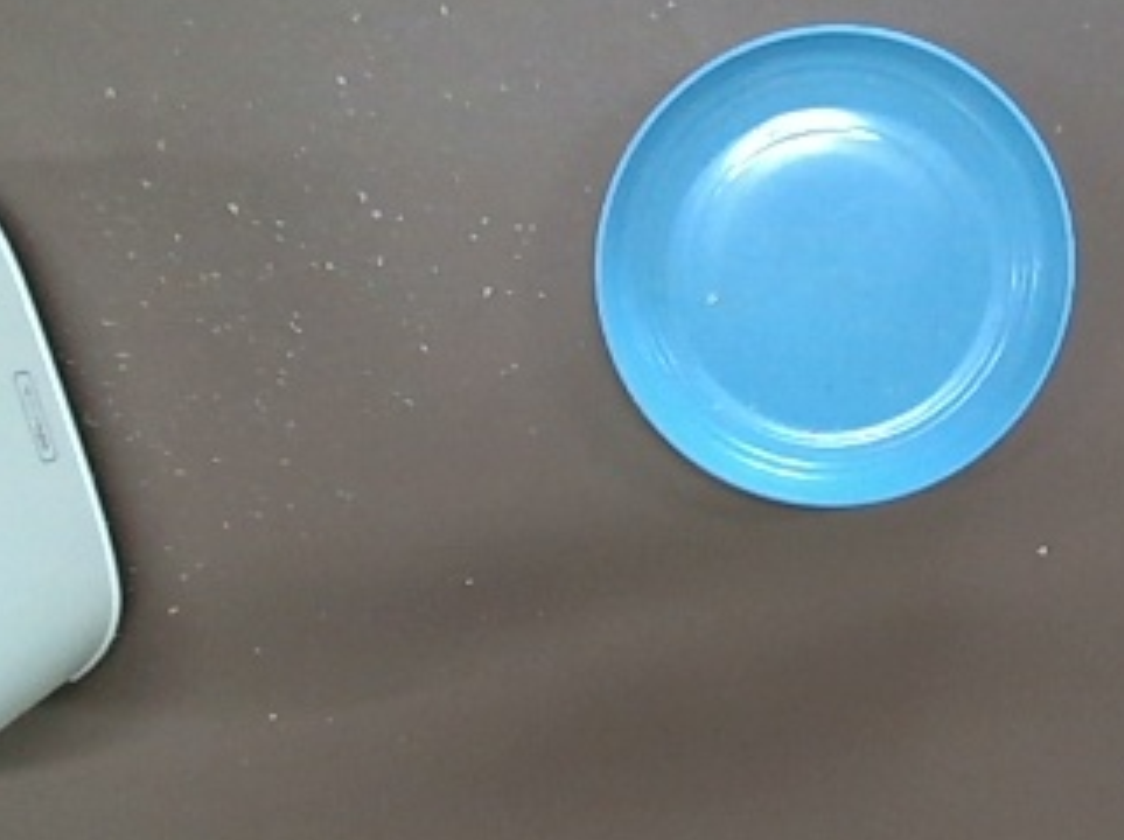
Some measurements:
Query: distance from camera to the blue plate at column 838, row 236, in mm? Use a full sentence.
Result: The blue plate at column 838, row 236 is at a depth of 573 millimeters.
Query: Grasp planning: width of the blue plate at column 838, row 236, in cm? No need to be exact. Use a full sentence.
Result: The blue plate at column 838, row 236 is roughly 20 centimeters across.
